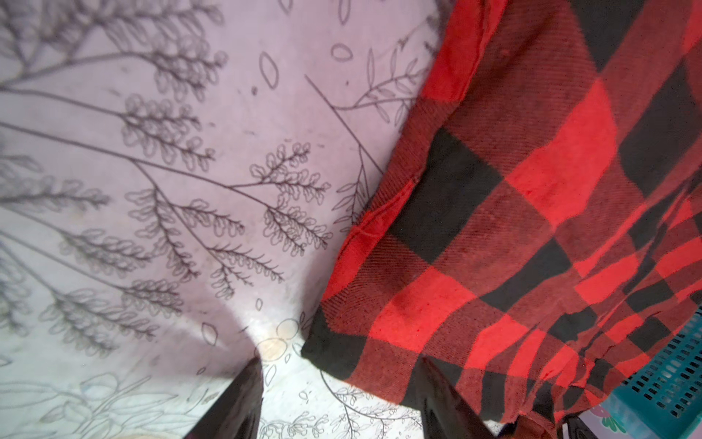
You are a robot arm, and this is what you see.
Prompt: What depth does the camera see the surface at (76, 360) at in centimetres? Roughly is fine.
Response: 7 cm.

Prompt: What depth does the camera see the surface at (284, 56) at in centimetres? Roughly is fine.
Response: 6 cm.

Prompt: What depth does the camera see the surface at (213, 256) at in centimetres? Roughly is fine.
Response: 7 cm.

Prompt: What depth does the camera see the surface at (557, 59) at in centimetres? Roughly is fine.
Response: 7 cm.

